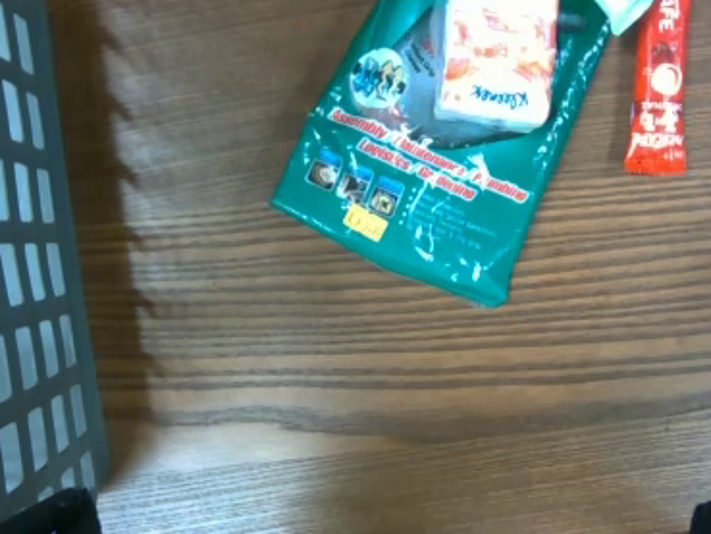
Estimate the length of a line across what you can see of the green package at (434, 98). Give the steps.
Physical size ≈ 12.7 cm
Opposite edges: (341, 62), (564, 149)
Size in pixels = √((564 − 341)² + (149 − 62)²) = 239 px
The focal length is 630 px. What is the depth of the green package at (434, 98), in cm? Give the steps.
Depth = focal length × physical size / size in pixels = 630 × 12.7 / 239 = 33.5 cm
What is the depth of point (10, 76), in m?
0.281
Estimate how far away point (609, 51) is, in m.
0.348
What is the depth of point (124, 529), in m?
0.376
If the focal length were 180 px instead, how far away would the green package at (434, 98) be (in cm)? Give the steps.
Depth = focal length × physical size / size in pixels = 180 × 12.7 / 239 = 9.6 cm
